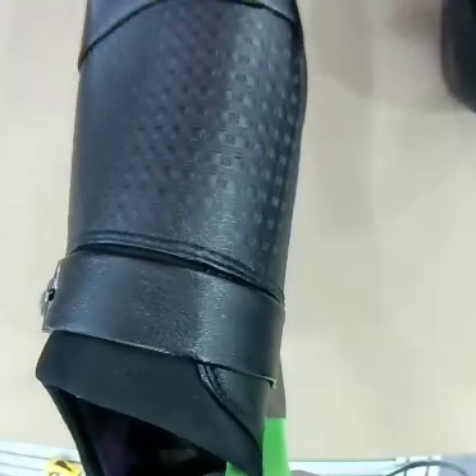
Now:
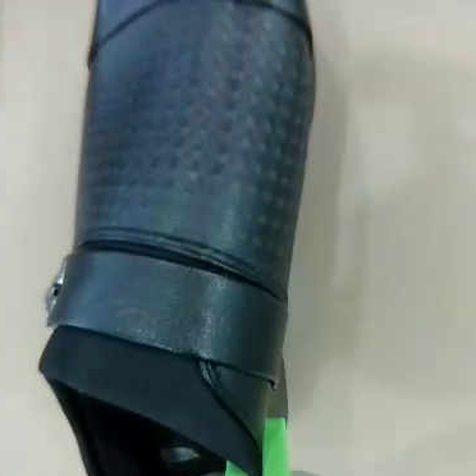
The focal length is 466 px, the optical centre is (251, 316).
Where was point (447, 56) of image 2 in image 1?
[13, 191]
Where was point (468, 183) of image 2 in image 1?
[33, 261]
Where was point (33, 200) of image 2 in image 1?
out of view
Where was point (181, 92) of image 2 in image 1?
moved
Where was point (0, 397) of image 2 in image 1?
out of view
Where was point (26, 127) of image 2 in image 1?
out of view
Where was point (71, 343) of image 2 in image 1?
on the gripper
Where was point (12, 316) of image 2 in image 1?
out of view
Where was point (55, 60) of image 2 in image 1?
out of view
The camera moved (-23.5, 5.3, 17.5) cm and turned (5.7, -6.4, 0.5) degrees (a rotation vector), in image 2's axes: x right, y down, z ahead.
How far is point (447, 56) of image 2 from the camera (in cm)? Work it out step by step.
Same point in image 1: (13, 191)
Lens distortion: too large to triangulate
Depth ≈ 17.1 cm
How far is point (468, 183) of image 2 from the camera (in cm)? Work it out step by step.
Same point in image 1: (33, 261)
Lens distortion: too large to triangulate
Depth ≈ 19.0 cm
